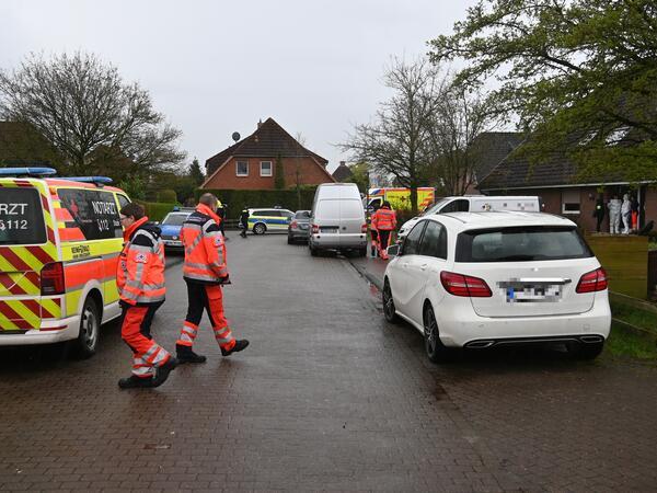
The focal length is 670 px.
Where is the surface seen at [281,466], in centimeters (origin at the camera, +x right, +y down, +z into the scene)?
(-30, 139, 424)

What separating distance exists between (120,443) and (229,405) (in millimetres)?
1082

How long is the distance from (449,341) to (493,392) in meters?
0.74

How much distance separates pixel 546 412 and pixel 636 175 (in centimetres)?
697

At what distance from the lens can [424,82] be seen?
31608 millimetres

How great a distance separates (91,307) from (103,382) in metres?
1.27

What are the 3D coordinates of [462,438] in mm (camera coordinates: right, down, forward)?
(955, 1372, 4836)

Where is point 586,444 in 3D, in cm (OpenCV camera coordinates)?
(179, 137, 475)

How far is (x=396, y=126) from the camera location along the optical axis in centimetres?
3109

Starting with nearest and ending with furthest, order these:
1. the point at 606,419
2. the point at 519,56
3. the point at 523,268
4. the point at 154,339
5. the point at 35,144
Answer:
the point at 606,419
the point at 523,268
the point at 154,339
the point at 519,56
the point at 35,144

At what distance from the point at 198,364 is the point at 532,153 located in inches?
322

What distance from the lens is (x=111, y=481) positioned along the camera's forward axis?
3.98 metres

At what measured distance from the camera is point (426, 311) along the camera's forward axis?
23.7 feet

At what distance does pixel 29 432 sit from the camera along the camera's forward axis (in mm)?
4849

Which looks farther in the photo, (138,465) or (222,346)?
(222,346)

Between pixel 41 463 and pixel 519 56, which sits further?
pixel 519 56

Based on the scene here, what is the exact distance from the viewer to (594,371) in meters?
6.74

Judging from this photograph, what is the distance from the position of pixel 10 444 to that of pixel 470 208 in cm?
1294

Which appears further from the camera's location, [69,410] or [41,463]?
[69,410]

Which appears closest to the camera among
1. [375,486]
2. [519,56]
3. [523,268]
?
[375,486]

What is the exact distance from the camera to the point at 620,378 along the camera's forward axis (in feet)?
21.3

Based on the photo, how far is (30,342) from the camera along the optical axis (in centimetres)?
619

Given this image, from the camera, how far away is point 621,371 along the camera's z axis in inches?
265
